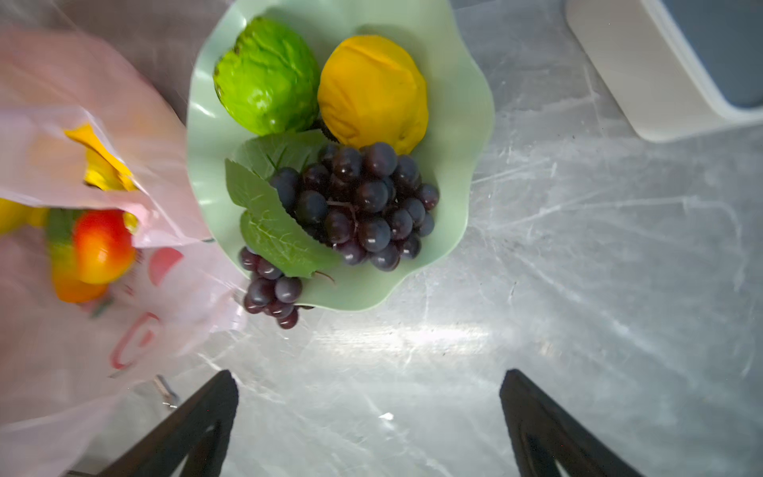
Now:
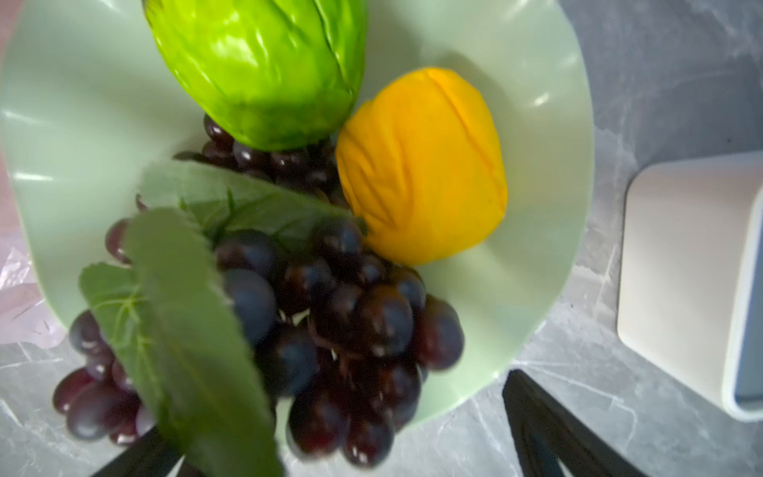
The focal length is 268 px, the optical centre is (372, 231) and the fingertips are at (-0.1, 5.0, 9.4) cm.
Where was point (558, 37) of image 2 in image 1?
out of view
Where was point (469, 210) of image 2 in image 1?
[388, 95]
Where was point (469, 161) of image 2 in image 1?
[375, 71]
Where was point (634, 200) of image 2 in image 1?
[573, 20]
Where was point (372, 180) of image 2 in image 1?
[336, 115]
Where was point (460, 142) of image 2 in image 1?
[366, 65]
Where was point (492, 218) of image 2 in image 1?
[408, 91]
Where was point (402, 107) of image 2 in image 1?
[332, 68]
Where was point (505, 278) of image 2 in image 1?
[458, 130]
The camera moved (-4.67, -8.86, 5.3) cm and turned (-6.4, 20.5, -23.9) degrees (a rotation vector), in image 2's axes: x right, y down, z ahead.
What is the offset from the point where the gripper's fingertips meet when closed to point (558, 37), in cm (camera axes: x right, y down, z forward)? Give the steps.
Same point in image 1: out of view, so can't triangulate
Depth by eye ≈ 10.0 cm
Right of the camera ≈ 6.9 cm
Down from the camera ≈ -6.7 cm
Offset = (right, down, depth) − fingertips = (6.9, -6.7, 10.0) − (-0.1, 5.0, 9.4) = (7.0, -11.7, 0.6) cm
Would the fingertips close on that exact spot? no
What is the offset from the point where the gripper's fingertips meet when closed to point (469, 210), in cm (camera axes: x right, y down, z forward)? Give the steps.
Same point in image 1: (388, 95)
Lens distortion: small
Without the rotation = (388, 95) rotated by (6.4, -20.5, 23.9) degrees = (356, 54)
Disparity in y = 54 − 210 = -156 px
Pixels from centre = 54 − 231 = -177 px
Depth = (focal length × move down − pixels from centre × move ahead) / disparity = (268 × (-8.86) − (-177) × 5.3) / (-156) = (-2374.48 − (-938.1)) / (-156) = -1436.38 / (-156) = 9.2 cm
Right of the camera = (x − centre x) × depth / focal length = (469 − 372) × 9.2 / 268 = 3.3 cm
Down from the camera = (y − centre y) × depth / focal length = (210 − 231) × 9.2 / 268 = -0.7 cm
Offset = (right, down, depth) − fingertips = (3.3, -0.7, 9.2) − (-0.1, 5.0, 9.4) = (3.4, -5.7, -0.2) cm
Would the fingertips close on that exact spot? no
